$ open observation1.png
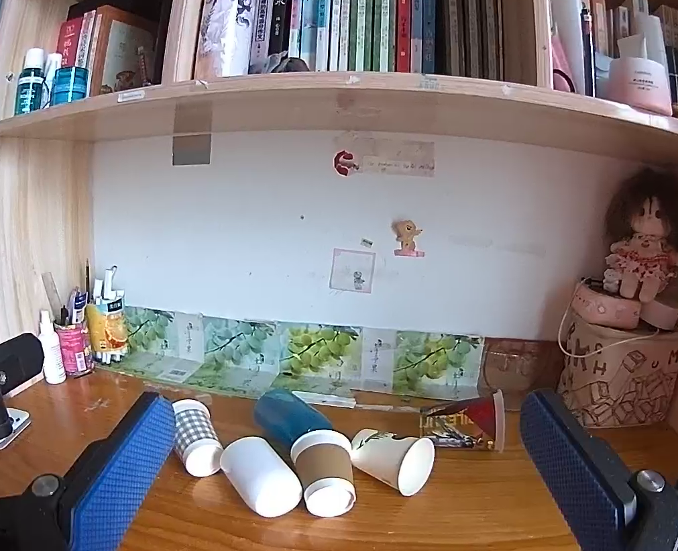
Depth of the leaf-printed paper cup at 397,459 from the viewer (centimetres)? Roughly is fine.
The leaf-printed paper cup at 397,459 lies at roughly 42 cm from the camera.
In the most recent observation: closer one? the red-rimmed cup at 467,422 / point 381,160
In the depth comparison of the red-rimmed cup at 467,422 and point 381,160, the closer one is the red-rimmed cup at 467,422.
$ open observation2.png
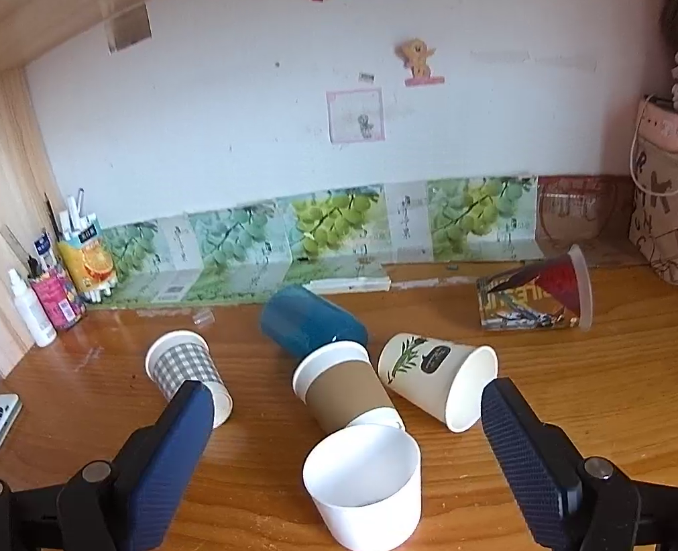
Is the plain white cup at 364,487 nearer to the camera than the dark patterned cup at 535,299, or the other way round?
Between the dark patterned cup at 535,299 and the plain white cup at 364,487, the lens is nearest to the plain white cup.
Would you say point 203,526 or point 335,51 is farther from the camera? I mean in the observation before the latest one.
Of point 203,526 and point 335,51, the more distant from the viewpoint is point 335,51.
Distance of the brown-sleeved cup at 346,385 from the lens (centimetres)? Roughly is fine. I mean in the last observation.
The depth at the brown-sleeved cup at 346,385 is 31 cm.
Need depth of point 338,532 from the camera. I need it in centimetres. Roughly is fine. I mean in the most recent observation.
The camera sees point 338,532 at a depth of 23 cm.
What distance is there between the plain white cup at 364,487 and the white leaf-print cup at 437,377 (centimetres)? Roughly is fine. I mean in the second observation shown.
The real-world distance between the plain white cup at 364,487 and the white leaf-print cup at 437,377 is approximately 12 cm.
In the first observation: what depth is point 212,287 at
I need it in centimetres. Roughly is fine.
The z-distance from the camera to point 212,287 is 75 cm.
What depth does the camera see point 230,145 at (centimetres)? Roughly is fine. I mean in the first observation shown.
Measured from the camera, point 230,145 is 69 cm away.
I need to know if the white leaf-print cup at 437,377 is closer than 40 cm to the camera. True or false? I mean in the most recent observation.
true
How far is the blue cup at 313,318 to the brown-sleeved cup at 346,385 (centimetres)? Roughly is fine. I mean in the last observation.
The blue cup at 313,318 and the brown-sleeved cup at 346,385 are 11 cm apart.
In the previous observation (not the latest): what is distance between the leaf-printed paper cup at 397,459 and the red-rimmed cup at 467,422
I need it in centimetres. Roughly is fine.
The actual distance between the leaf-printed paper cup at 397,459 and the red-rimmed cup at 467,422 is close to 13 cm.
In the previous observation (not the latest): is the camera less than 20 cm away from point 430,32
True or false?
false
